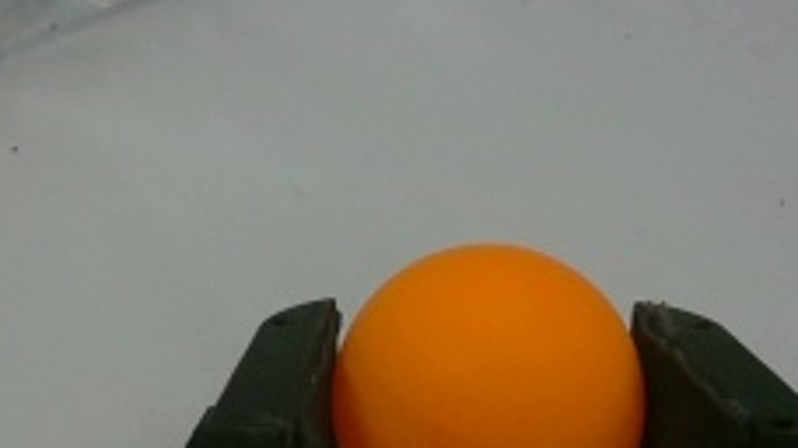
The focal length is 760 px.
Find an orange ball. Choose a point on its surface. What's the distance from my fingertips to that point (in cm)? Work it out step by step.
Where the fingertips would meet: pixel (482, 361), depth ≈ 11.2 cm
Orange ball: pixel (488, 393), depth ≈ 7.0 cm
Ahead = object depth - fingertip depth = 7.0 - 11.2 = -4.2 cm
Right of the fingertips ≈ -0.3 cm
Down from the fingertips ≈ 0.1 cm
Straight-line distance = sqrt(ahead^2 + right^2 + down^2) = sqrt((-4.2)^2 + (-0.3)^2 + 0.1^2) = 4.2 cm
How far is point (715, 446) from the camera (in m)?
0.073
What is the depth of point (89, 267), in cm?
18.6
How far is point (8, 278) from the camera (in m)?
0.183
